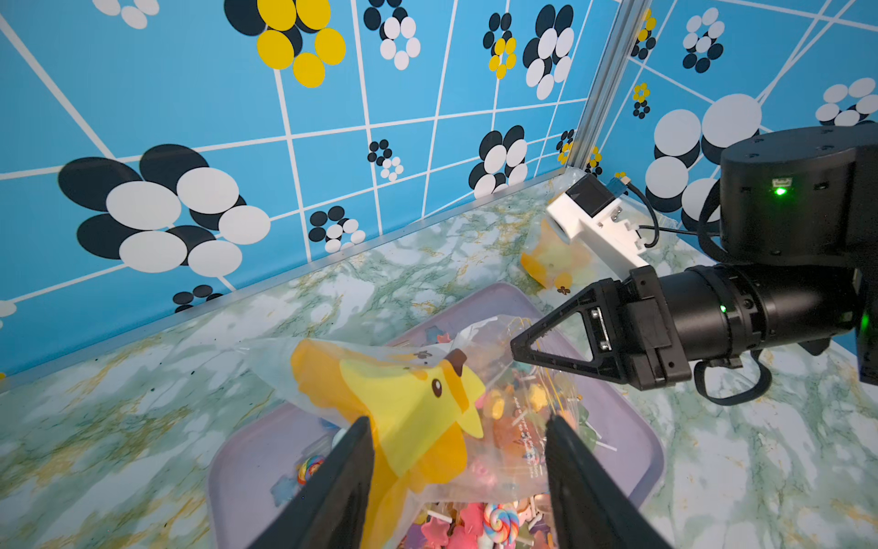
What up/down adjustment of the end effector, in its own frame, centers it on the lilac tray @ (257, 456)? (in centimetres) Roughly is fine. Down 20 cm.
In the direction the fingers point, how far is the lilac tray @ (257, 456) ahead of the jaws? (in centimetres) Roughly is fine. About 12 cm.
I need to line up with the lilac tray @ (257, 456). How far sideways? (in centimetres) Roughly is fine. Left 19 cm.
